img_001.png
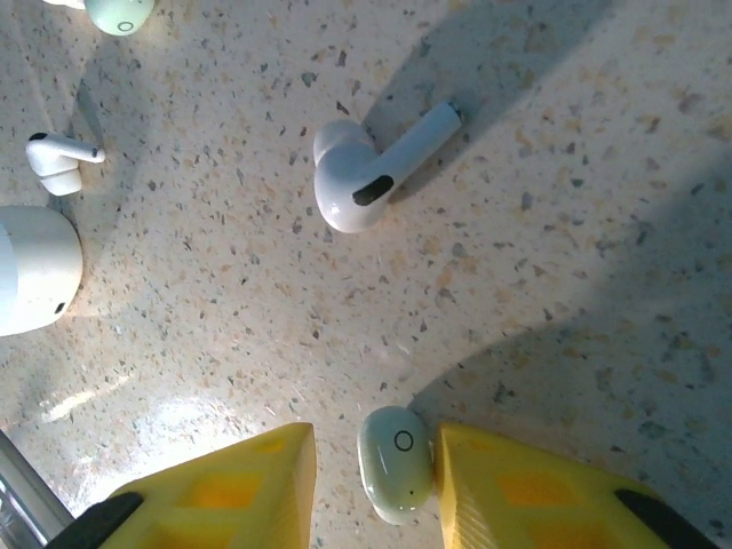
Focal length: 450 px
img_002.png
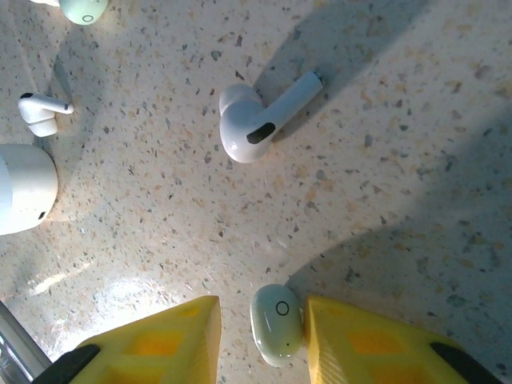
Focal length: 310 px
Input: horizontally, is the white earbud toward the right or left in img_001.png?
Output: Left.
